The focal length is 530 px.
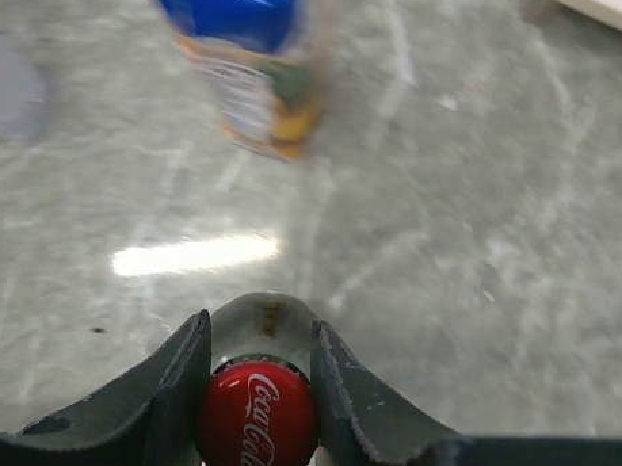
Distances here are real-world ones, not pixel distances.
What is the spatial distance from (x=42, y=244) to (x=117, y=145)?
4.00 inches

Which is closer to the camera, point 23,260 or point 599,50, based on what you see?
point 23,260

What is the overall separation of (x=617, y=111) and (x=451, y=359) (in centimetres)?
24.3

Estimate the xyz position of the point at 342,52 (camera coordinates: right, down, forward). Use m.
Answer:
(0.025, -0.148, 0.448)

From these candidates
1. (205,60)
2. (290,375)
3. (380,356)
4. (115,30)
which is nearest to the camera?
(290,375)

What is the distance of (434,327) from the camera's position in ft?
1.39

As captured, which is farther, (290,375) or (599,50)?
(599,50)

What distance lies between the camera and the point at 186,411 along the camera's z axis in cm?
8.1

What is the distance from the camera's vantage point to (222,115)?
14.86 inches

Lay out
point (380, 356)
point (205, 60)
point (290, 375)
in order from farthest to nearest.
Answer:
point (380, 356)
point (205, 60)
point (290, 375)

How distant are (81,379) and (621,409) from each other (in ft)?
1.41

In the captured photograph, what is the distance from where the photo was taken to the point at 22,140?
0.43 meters

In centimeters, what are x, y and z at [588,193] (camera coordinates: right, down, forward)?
(22.3, -3.2, 43.8)

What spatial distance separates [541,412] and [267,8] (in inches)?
14.33

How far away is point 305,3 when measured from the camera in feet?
0.77

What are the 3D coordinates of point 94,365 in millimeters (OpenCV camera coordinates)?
(-175, 106, 413)

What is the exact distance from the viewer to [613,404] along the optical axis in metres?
0.42

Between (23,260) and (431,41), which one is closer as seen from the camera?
(23,260)

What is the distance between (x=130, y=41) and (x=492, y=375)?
402 millimetres

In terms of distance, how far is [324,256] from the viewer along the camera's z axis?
427mm

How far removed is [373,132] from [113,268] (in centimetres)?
23.9

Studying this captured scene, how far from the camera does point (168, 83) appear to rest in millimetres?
441

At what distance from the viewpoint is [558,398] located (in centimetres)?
41.8
